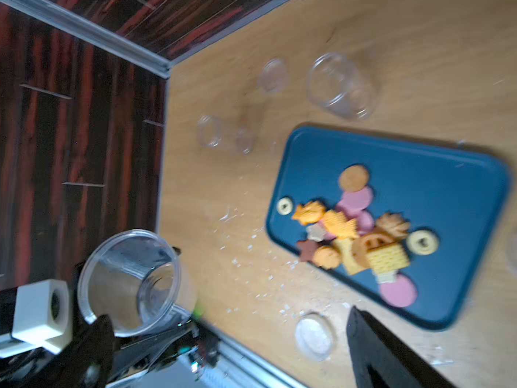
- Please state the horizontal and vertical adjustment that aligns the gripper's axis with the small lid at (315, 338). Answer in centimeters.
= 15.0 to the right / 32.6 down
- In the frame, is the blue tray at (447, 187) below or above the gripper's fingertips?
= above
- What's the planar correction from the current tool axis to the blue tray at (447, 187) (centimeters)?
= 28.3 to the right / 5.6 down
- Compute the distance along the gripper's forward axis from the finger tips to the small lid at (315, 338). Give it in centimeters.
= 21.2
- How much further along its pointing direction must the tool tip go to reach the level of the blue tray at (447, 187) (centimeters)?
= 22.6
